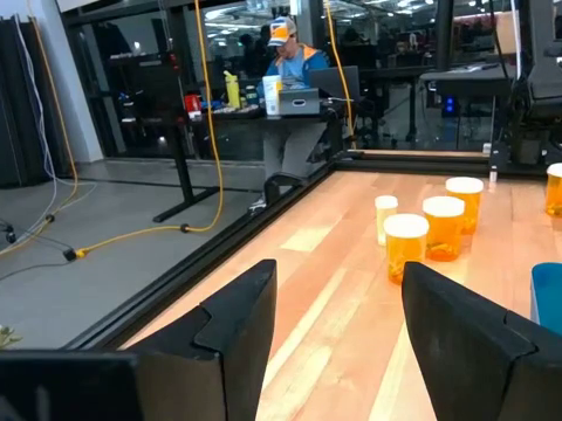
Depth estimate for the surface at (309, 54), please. 2.48 m.
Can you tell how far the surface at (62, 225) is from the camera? 3.18 m.
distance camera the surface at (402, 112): 3.11 m.
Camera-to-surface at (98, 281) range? 2.27 m.
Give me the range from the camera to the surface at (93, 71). 4.25 m.
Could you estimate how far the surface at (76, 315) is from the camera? 1.97 m.
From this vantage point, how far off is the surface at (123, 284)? 2.19 m.
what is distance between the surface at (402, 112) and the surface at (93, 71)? 3.32 m.
